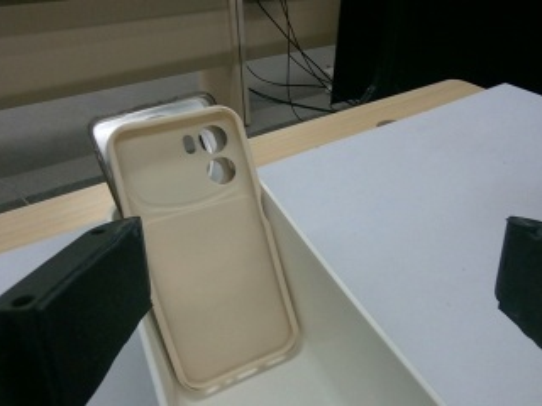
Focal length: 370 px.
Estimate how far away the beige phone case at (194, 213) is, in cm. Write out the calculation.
True size ≈ 17.2 cm
Edges: (168, 118), (241, 378)
Size in pixels = √((241 − 168)² + (378 − 118)²) = 270 px
Depth = focal length × true size / size in pixels = 370 × 17.2 / 270 = 23.6 cm
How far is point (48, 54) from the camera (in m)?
1.307
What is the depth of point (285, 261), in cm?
23.9
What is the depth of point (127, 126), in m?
0.214
